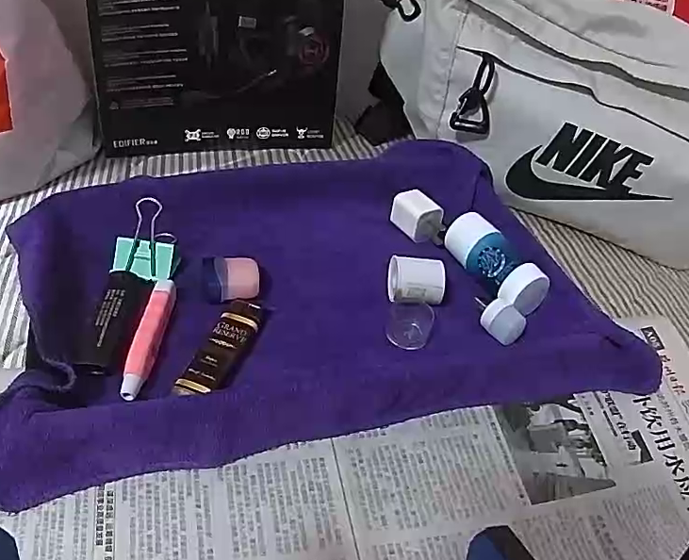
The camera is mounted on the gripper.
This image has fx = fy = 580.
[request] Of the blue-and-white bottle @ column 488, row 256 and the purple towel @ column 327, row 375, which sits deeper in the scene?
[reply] The blue-and-white bottle.
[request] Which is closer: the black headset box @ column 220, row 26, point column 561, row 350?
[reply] Point column 561, row 350 sits closer.
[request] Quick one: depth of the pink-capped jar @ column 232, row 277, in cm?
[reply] Roughly 34.6 cm from the viewpoint.
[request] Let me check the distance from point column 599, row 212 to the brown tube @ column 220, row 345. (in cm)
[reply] Around 33.6 cm.
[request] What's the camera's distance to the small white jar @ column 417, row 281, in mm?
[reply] Looks like 355 mm.
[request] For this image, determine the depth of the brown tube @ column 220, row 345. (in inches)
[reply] The brown tube @ column 220, row 345 sits about 12.4 in away.
